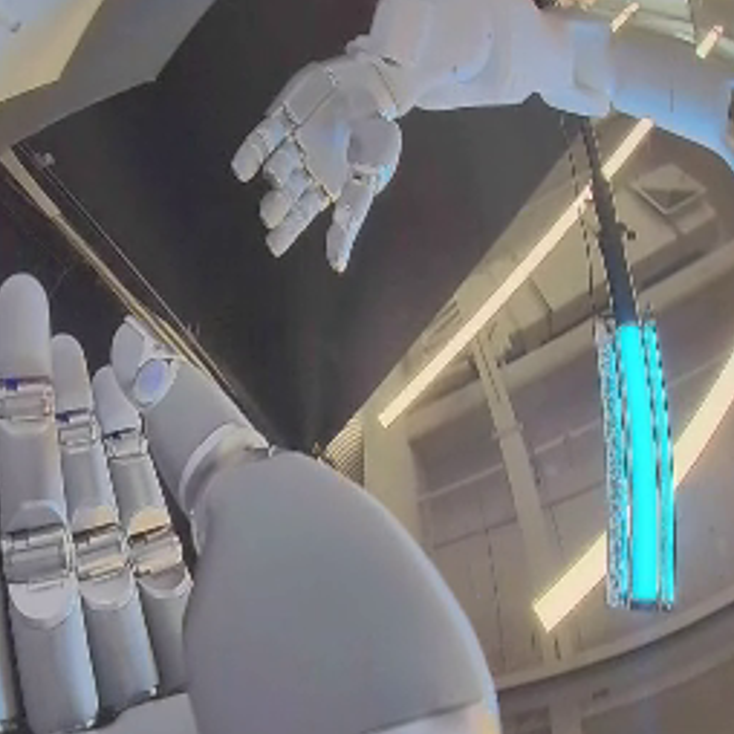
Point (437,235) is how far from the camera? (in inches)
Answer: 57.8 in.
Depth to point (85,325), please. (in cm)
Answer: 73.3 cm.
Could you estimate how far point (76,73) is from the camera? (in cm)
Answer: 30.9 cm.
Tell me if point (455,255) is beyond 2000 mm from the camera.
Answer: No.
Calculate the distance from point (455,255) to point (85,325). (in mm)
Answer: 1281 mm.
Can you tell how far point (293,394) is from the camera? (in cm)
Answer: 138.2 cm.
